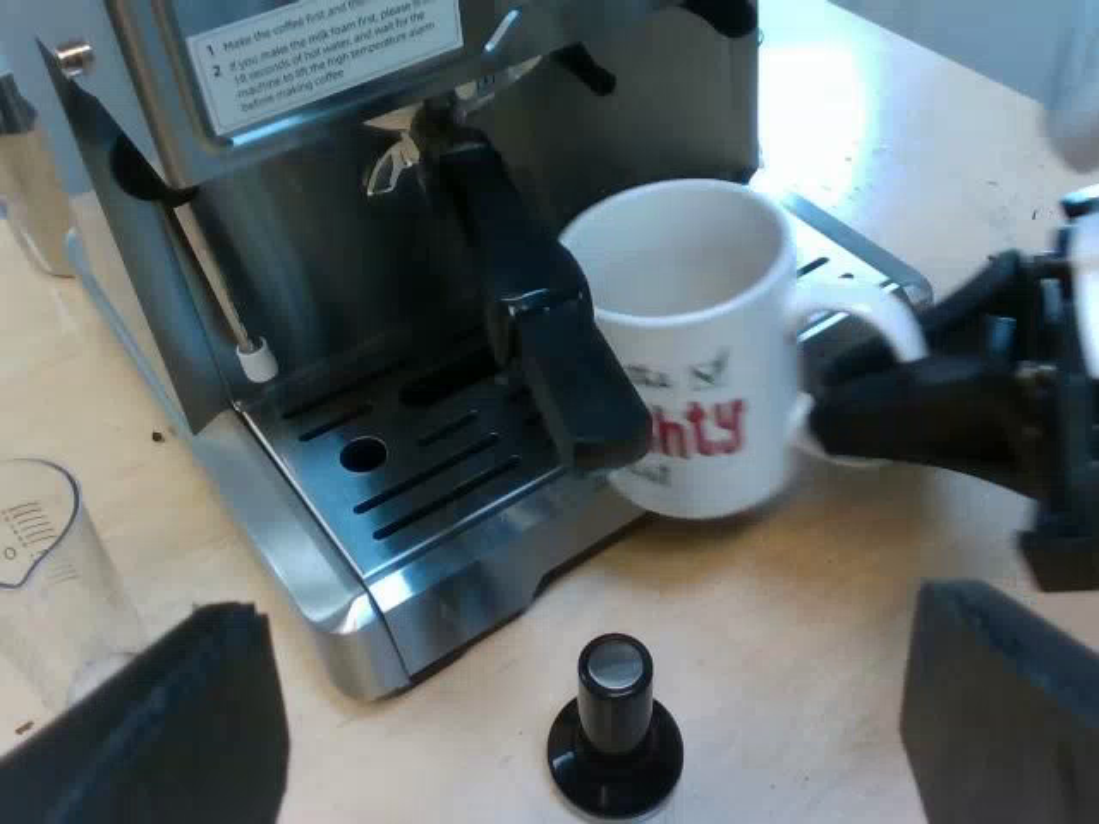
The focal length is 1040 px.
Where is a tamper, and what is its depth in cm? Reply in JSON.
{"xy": [615, 713], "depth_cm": 33.6}
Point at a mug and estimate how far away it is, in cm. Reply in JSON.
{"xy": [696, 345], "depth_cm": 32.3}
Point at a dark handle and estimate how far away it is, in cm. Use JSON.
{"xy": [541, 327], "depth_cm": 25.6}
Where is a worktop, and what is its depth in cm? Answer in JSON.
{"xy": [825, 636], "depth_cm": 41.9}
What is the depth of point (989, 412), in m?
0.300
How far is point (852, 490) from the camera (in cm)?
47.1
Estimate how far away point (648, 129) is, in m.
0.480
